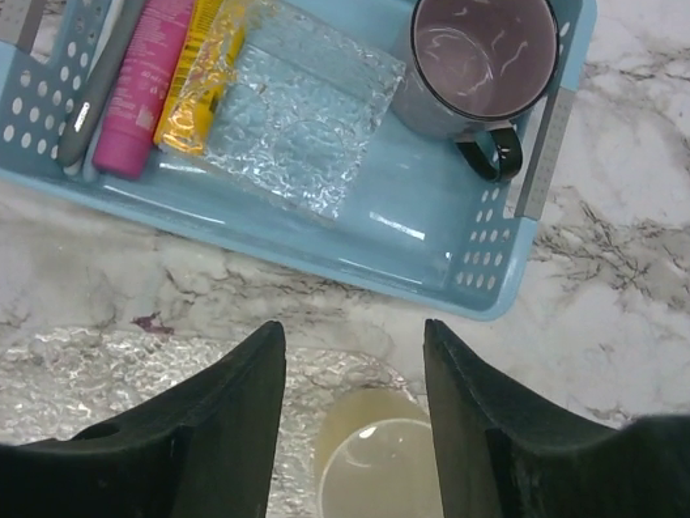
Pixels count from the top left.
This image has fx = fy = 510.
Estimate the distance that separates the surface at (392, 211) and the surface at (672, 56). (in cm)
around 26.0 centimeters
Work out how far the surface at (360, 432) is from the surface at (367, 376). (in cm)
around 10.8 centimeters
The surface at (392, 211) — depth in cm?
around 36.5 centimeters
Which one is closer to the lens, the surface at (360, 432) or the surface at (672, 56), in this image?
the surface at (360, 432)
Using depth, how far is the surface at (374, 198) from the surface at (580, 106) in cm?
around 17.7 centimeters
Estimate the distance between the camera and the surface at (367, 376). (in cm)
around 36.6 centimeters
